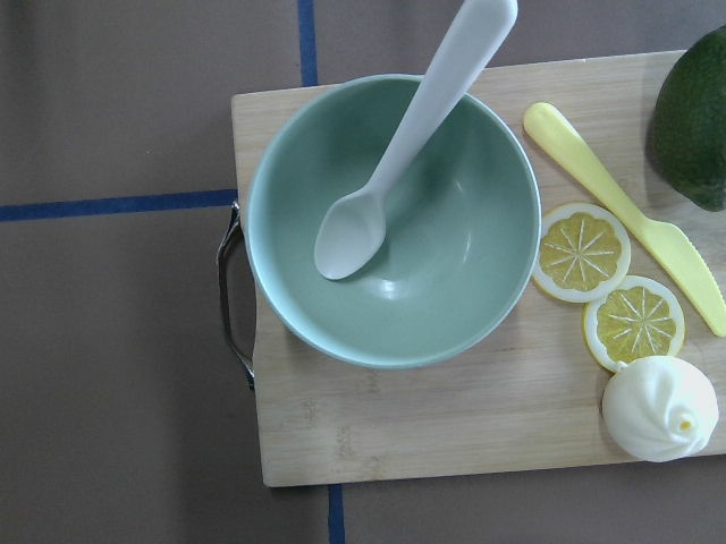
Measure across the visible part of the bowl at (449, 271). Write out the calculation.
Real size ≈ 13.6 cm
Edges: (254, 174), (531, 272)
Size in pixels = √((531 - 254)² + (272 - 174)²) = 294 px
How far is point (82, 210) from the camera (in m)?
0.336
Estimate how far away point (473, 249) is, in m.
0.274
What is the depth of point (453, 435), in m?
0.312
